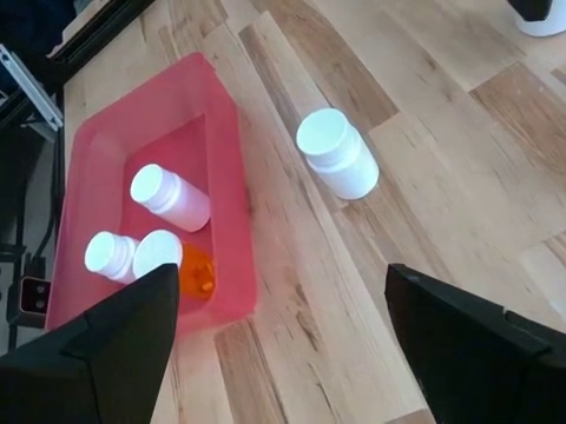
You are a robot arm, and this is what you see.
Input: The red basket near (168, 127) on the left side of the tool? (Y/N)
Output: Y
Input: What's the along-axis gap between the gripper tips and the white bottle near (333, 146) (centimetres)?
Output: around 14.6 centimetres
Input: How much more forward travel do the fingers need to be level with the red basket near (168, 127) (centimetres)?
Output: around 35.8 centimetres
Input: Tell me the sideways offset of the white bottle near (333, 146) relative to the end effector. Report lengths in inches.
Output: right by 1.6 inches
